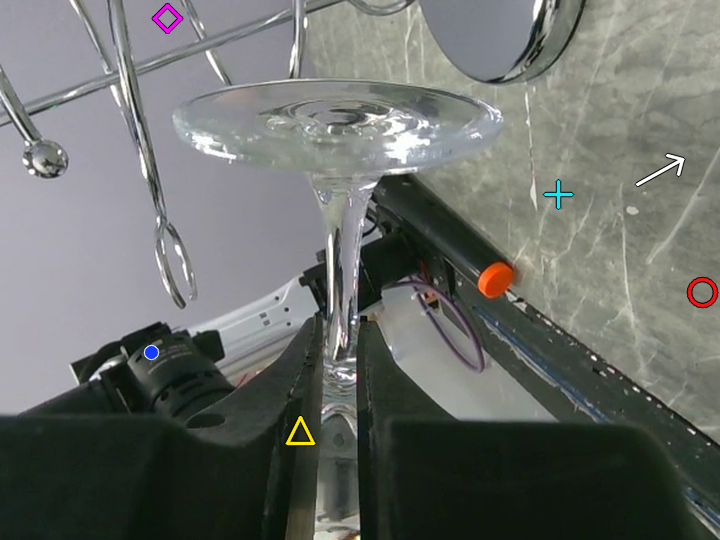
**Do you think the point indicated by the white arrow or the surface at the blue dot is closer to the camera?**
Pretty sure it's the point indicated by the white arrow.

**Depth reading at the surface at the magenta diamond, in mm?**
The camera is 676 millimeters from the surface at the magenta diamond.

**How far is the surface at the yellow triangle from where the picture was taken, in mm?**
Depth: 63 millimeters.

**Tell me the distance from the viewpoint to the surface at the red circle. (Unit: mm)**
That's 248 millimeters.

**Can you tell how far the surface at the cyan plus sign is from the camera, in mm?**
About 323 millimeters from the camera.

